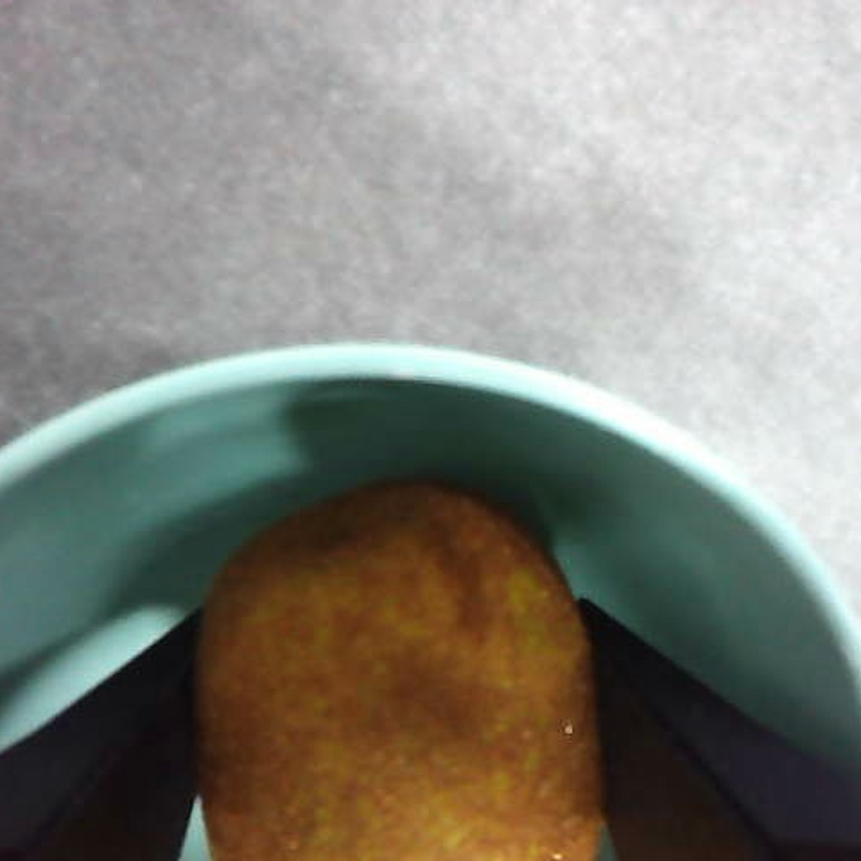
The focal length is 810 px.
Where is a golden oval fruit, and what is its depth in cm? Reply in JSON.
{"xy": [400, 693], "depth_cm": 8.9}
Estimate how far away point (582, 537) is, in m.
0.120
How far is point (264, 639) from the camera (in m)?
0.093
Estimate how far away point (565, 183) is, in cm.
12.9
